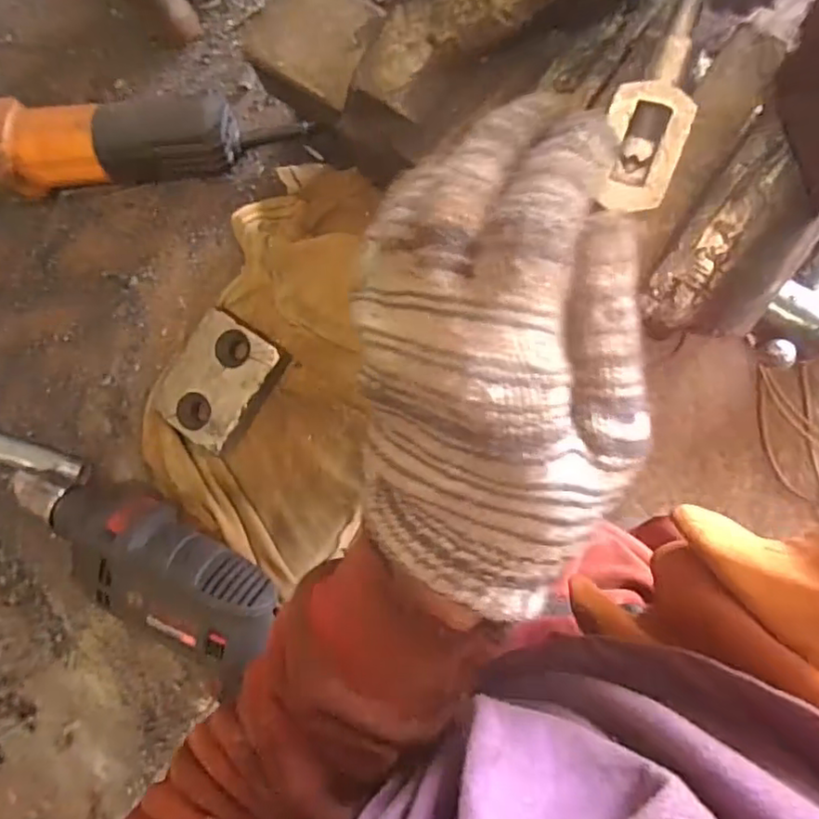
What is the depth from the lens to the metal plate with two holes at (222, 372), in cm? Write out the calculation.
Opposite edges: (252, 330), (179, 433)
Real span across the view ≈ 10.6 cm
Span in pixels = √((252 − 179)² + (433 − 330)²) = 126 px
Focal length ≈ 600 px
Depth = focal length × real span / span in pixels = 600 × 10.6 / 126 = 50.5 cm
